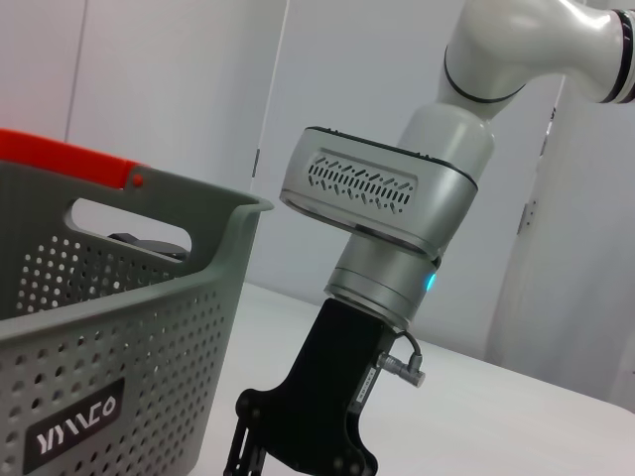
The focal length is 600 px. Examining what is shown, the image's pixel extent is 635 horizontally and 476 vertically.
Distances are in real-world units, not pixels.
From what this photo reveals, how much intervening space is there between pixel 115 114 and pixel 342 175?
0.369 m

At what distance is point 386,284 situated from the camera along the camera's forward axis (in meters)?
0.323

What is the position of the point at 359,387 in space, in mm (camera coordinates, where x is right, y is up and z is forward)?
(26, -77, 320)

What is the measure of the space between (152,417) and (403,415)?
0.321m

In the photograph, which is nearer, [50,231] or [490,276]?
[50,231]

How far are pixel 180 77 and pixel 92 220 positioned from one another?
0.635ft

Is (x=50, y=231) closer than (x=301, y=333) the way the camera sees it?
Yes

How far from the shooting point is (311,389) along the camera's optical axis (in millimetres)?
325

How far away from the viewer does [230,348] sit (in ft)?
2.116

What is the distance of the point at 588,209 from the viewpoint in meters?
0.824

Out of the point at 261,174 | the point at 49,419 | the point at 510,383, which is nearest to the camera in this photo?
the point at 49,419

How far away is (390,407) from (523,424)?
147mm

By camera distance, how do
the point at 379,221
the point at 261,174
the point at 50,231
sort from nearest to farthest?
the point at 379,221 → the point at 50,231 → the point at 261,174

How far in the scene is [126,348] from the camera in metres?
0.276

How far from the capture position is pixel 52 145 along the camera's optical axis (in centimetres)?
46.4

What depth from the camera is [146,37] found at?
2.051ft

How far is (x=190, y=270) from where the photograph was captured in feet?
1.448

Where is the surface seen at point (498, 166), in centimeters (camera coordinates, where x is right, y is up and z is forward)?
(25.1, 10.2, 81.5)

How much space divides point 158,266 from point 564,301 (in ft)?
2.020

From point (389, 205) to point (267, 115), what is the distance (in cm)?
60.7

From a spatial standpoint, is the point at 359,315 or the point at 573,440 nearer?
the point at 359,315

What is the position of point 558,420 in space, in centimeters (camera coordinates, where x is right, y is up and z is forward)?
(26.5, -19.3, 65.6)

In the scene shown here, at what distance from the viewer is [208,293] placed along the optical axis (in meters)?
0.342
